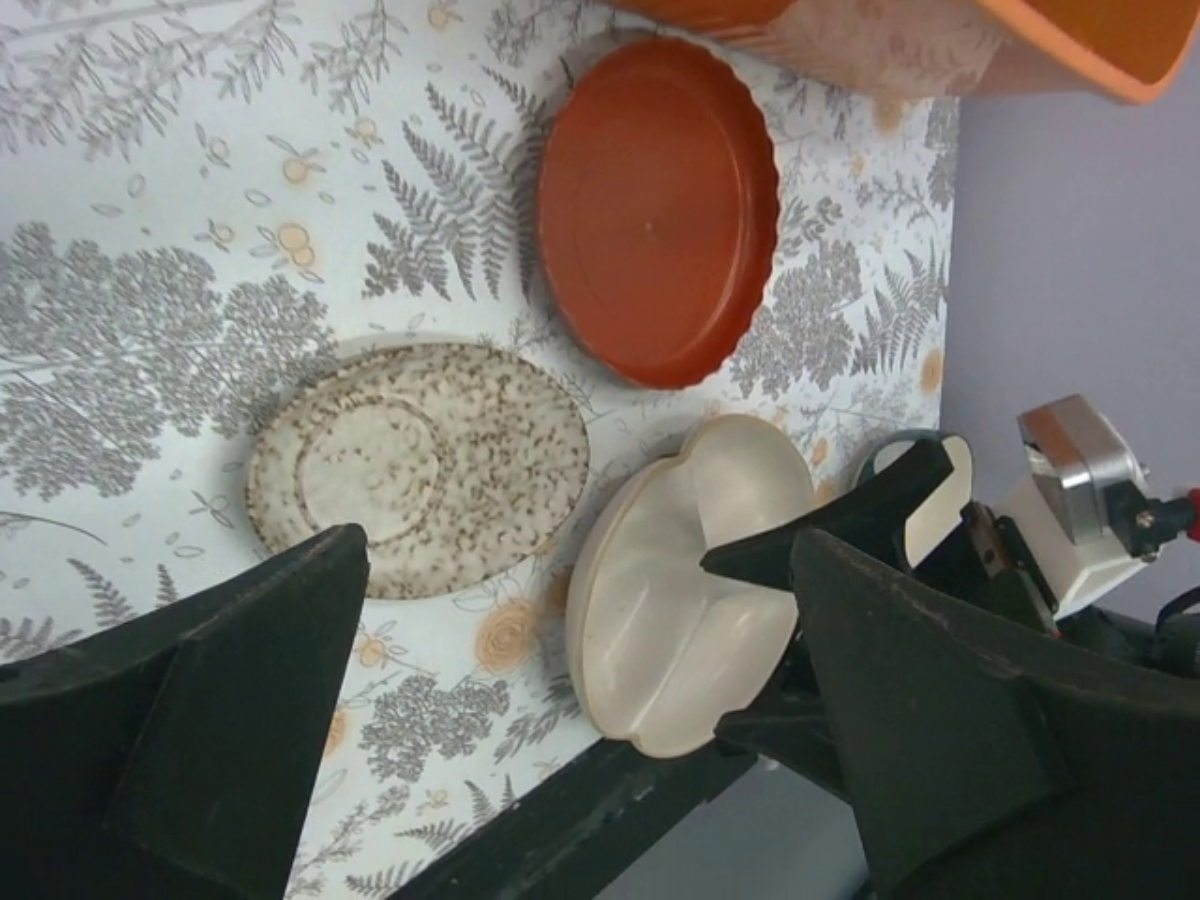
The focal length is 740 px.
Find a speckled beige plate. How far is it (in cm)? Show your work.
Position in the image: (447, 449)
Endpoints: (399, 347), (435, 596)
Span in pixels = √((435 − 399)² + (596 − 347)²) = 252 px
Actual span ≈ 11.4 cm
Depth = focal length × actual span / span in pixels = 740 × 11.4 / 252 = 33.5 cm
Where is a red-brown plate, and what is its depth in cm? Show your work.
Position in the image: (660, 179)
Endpoints: (658, 40), (658, 387)
Span in pixels = 387 − 40 = 347 px
Actual span ≈ 17.0 cm
Depth = focal length × actual span / span in pixels = 740 × 17.0 / 347 = 36.3 cm
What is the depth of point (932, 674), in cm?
9.1
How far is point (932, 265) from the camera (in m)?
0.61
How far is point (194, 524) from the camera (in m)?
0.28
